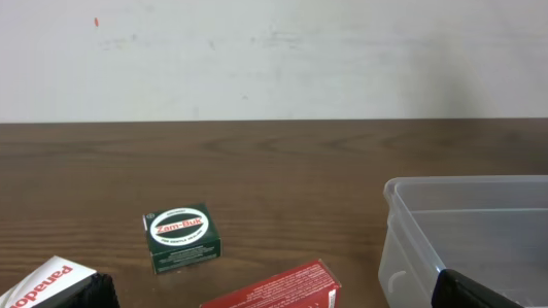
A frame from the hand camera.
To find the green box near (183, 238) in a copy of this photo rotated 180 degrees, should you look on the left or right?
Answer: Right.
If a hook dragged the container near (502, 228) horizontally until it lined up with the picture's centre, would it move right or left?
Answer: Left.
